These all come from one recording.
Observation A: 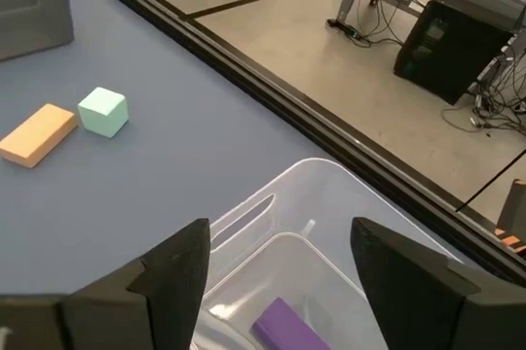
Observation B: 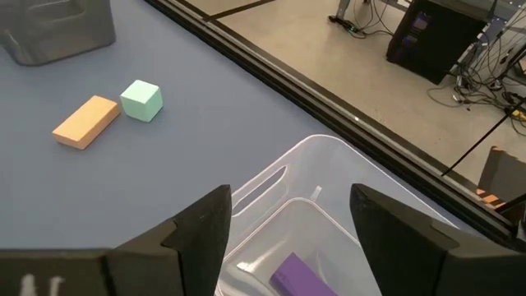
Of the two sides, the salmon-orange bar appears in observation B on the left.
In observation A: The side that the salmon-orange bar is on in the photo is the left.
